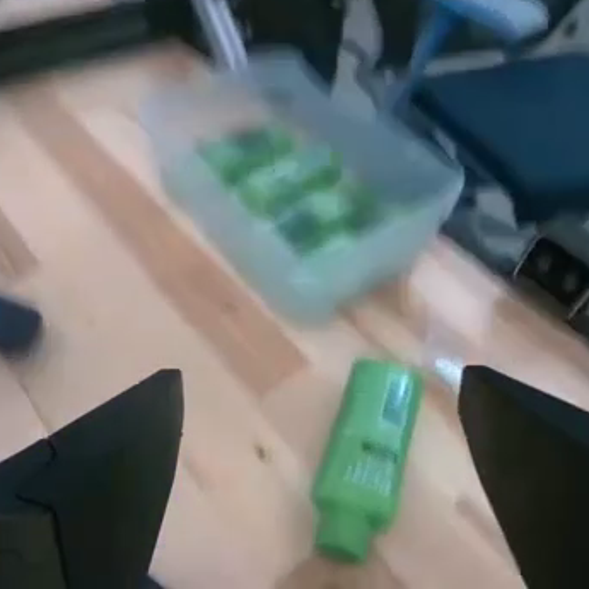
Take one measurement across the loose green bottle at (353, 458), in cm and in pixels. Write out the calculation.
Physical size: about 3.7 cm
Opposite edges: (323, 452), (403, 469)
Size in pixels = sqrt((403 - 323)^2 + (469 - 452)^2) = 82 px
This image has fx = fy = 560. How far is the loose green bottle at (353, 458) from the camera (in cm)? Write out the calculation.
Depth = focal length * physical size / size in pixels = 560 * 3.7 / 82 = 25.3 cm
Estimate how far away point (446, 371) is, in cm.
30.9
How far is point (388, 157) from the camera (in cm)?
36.9
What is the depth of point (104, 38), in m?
0.516
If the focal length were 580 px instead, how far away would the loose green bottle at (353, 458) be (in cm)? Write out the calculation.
Depth = focal length * physical size / size in pixels = 580 * 3.7 / 82 = 26.2 cm
